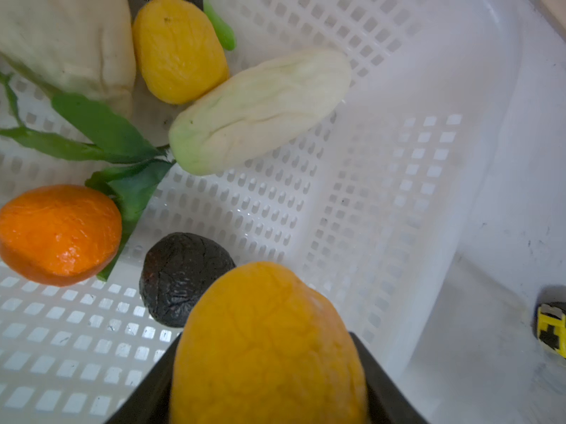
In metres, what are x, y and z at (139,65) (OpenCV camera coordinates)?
(-0.085, -0.080, 0.133)

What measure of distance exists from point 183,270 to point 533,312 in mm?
492

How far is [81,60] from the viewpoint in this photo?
0.335 ft

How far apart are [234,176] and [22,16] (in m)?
0.134

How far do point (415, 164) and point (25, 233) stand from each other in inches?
9.13

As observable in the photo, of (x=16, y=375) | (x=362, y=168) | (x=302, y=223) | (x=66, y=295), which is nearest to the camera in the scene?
(x=16, y=375)

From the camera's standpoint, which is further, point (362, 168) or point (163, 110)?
point (362, 168)

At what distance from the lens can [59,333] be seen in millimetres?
125

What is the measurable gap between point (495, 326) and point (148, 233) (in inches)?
17.69

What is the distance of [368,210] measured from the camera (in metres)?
0.182

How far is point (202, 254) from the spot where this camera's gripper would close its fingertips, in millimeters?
77

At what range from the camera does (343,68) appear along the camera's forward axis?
0.511ft

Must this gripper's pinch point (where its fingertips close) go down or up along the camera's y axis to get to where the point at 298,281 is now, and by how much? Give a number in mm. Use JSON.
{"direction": "up", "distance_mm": 30}

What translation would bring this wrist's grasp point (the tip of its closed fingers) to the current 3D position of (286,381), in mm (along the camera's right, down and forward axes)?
(8, -13, -38)

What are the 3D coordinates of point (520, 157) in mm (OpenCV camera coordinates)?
(291, -63, 312)

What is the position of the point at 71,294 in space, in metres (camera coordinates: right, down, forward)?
(-0.139, 0.051, 0.146)

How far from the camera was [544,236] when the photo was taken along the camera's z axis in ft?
1.149

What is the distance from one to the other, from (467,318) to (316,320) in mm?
360

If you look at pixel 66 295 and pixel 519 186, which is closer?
pixel 66 295

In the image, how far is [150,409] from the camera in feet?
0.215

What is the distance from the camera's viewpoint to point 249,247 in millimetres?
210

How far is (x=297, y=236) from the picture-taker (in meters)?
0.225

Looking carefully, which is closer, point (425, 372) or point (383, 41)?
point (383, 41)

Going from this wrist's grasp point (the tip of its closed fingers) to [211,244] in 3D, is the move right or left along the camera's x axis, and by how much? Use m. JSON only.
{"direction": "left", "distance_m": 0.044}

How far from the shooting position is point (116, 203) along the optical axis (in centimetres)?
15.6

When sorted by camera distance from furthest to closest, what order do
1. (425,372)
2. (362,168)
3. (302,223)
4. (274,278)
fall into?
(425,372) > (302,223) > (362,168) > (274,278)

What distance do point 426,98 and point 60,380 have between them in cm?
25.3
